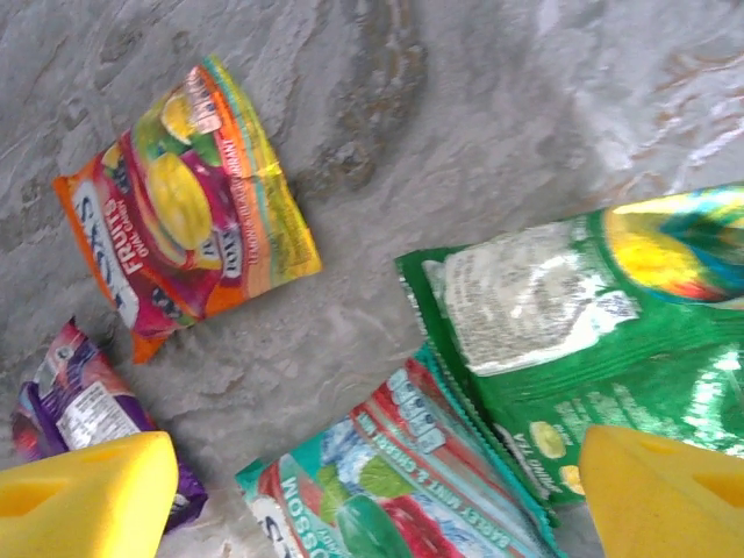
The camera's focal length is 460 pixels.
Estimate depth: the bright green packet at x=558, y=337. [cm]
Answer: 16.7 cm.
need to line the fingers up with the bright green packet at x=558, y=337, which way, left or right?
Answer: Right.
